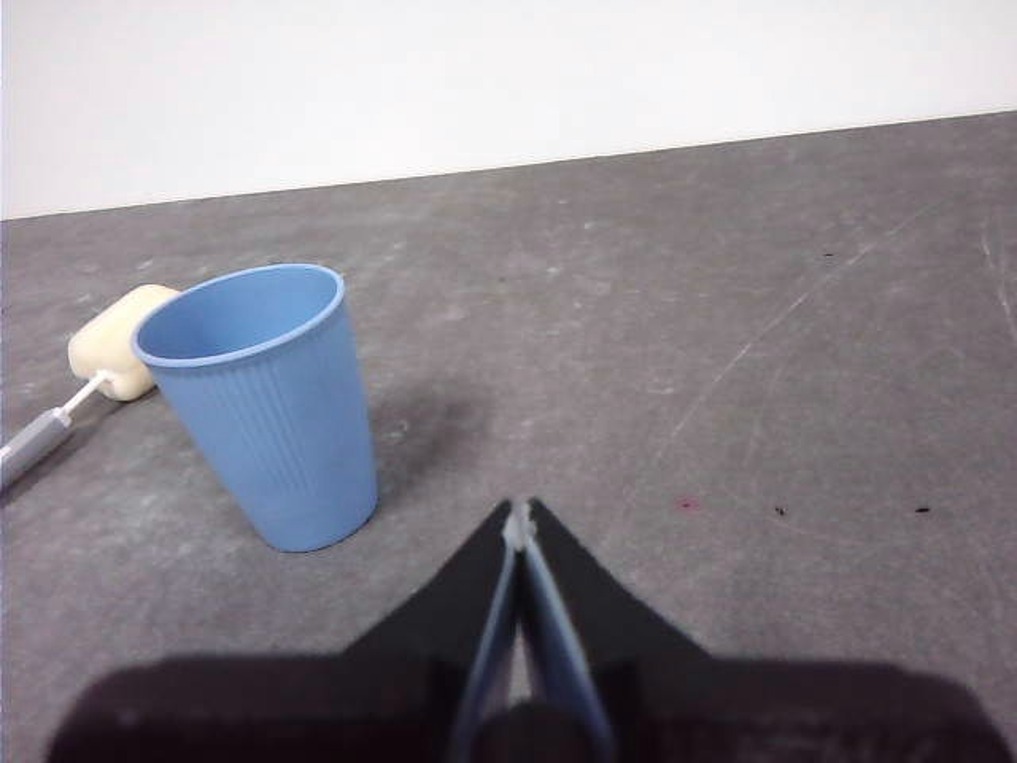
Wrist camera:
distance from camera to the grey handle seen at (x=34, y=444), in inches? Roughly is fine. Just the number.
16
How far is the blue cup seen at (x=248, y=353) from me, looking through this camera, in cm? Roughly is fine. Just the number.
25
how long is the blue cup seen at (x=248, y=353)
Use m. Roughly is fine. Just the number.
0.12
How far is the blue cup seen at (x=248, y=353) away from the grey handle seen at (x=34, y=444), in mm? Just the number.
231
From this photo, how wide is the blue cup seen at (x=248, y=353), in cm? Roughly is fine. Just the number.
7
